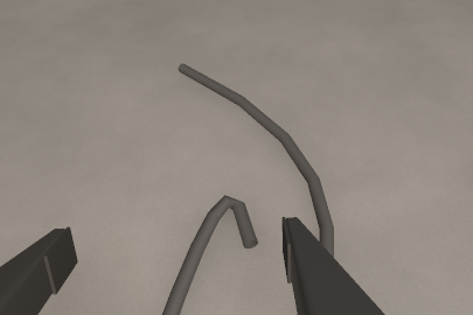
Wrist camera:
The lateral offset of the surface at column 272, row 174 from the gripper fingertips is 1.3 inches right.
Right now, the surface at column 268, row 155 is 2.2 inches from the gripper tips.
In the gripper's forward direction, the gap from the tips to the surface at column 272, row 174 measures 1.4 inches.
